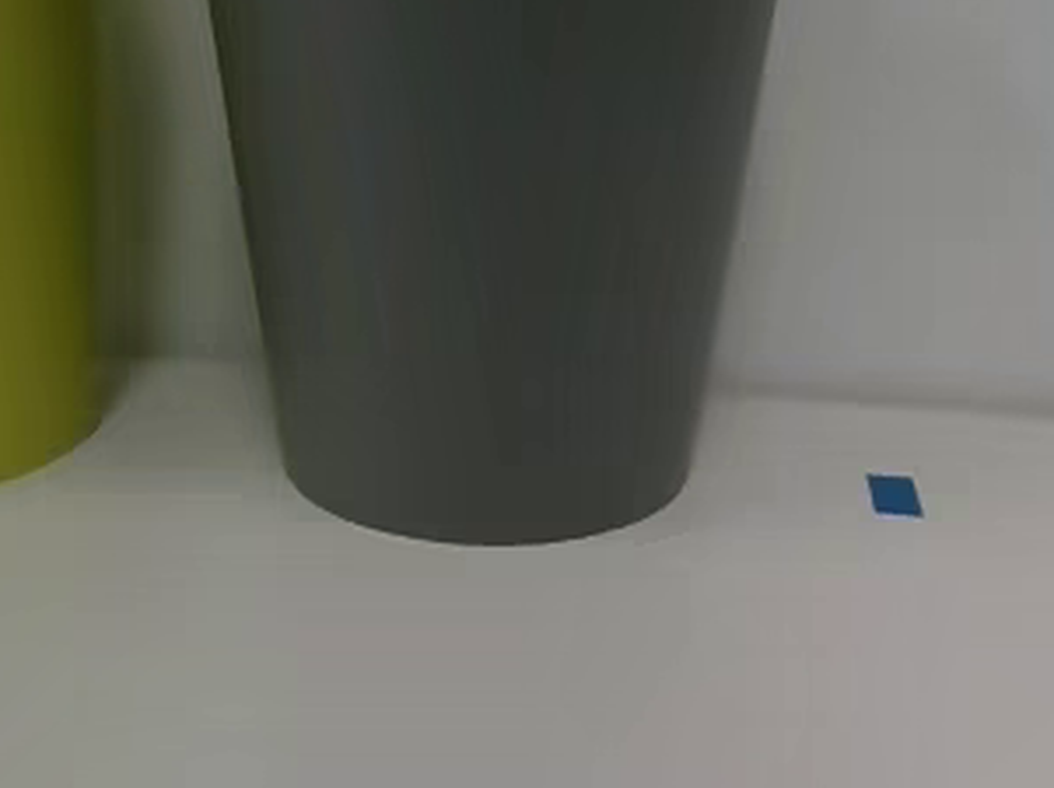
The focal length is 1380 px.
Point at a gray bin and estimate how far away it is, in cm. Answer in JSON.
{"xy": [495, 138], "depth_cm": 40.0}
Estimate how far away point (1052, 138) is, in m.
0.584
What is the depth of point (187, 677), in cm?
38.7
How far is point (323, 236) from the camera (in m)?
0.426
